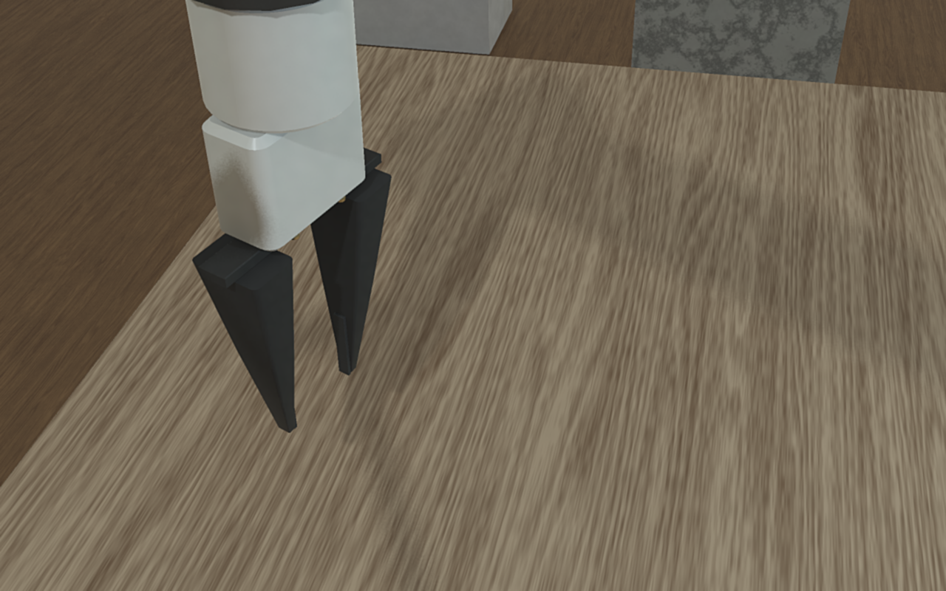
Q: What's the camera's distance to the spot at <467, 261>? Roughly is fine. Use a full sentence.
A: The spot at <467, 261> has a depth from the camera of 86 centimeters.
Q: Determine whether the spot at <267, 89> or the spot at <375, 185> is closer to the camera. Use a full sentence.
A: Checking the spot at <267, 89> against the spot at <375, 185>, the one with less depth is the spot at <267, 89>.
Q: how far behind the spot at <278, 417>, depth-wise, is the spot at <366, 93>? Roughly is fine. Use a full sentence.
A: Subtracting the depth of the spot at <278, 417> from that of the spot at <366, 93> gives 52 centimeters.
